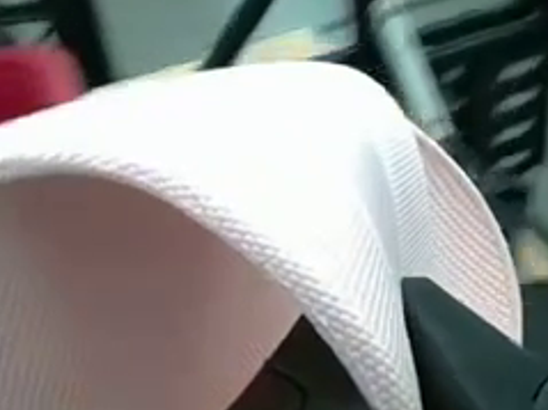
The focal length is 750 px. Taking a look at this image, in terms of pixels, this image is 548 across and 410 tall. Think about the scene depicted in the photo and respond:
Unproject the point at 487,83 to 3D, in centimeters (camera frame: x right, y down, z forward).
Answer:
(24.9, -14.1, 84.6)

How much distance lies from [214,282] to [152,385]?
25mm

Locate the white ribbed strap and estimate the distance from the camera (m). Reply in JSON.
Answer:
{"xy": [152, 232], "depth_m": 0.139}

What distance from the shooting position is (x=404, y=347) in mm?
82

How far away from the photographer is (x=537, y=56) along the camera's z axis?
33.60 inches

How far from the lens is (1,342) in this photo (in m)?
0.141

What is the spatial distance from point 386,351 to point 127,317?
8.0 cm

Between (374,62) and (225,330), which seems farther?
(374,62)

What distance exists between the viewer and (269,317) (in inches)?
5.74

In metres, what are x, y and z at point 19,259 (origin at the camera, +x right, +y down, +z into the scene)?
(-0.046, 0.010, 0.138)

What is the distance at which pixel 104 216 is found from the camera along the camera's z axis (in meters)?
0.136

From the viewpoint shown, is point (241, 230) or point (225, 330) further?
point (225, 330)

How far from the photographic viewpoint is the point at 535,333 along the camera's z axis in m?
0.467

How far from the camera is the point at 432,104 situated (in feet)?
2.395

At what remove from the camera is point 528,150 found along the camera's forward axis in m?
0.927

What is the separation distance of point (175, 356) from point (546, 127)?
0.861 m

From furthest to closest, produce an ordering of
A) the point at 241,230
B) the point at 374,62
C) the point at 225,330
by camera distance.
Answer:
1. the point at 374,62
2. the point at 225,330
3. the point at 241,230
